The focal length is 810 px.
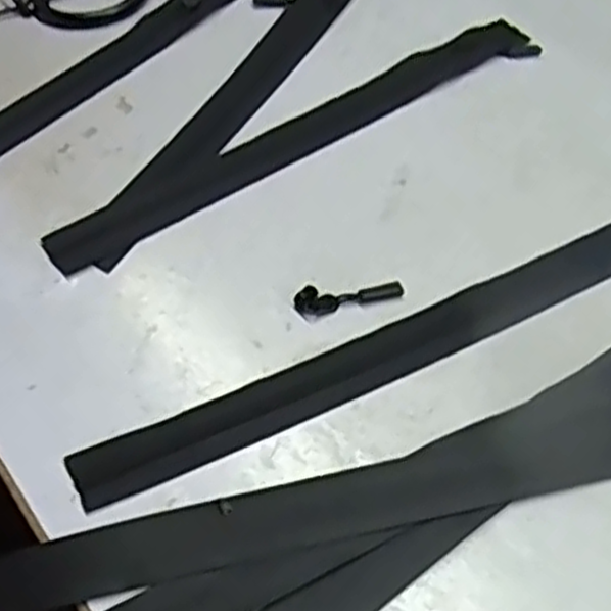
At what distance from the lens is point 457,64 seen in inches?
21.74

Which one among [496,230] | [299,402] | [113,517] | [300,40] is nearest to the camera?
[113,517]

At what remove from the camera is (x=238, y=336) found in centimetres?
42.1

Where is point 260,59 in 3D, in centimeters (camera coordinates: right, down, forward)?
(-3.0, -16.1, 54.1)

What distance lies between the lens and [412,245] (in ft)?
1.515

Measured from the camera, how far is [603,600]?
35.8 cm

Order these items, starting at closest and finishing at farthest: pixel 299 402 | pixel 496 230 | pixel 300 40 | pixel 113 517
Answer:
pixel 113 517
pixel 299 402
pixel 496 230
pixel 300 40

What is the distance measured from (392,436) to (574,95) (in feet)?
0.925

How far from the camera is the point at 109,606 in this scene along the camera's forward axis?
1.118 feet

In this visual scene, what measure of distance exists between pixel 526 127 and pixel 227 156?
0.190 metres

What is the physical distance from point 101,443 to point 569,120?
0.354 m

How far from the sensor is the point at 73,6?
1.846 ft

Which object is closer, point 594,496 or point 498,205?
point 594,496

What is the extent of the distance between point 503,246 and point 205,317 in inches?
6.82

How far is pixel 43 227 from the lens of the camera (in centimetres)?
45.4

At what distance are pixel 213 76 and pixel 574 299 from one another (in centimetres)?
26.3

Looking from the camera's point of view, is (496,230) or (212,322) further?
(496,230)

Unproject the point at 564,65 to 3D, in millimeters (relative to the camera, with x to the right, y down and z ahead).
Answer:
(174, -161, 559)

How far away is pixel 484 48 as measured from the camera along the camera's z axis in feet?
1.842

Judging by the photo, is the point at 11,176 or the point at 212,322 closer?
the point at 212,322

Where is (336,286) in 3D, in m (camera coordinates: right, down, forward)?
(0.017, -0.010, 0.440)

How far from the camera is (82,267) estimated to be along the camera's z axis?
441 mm
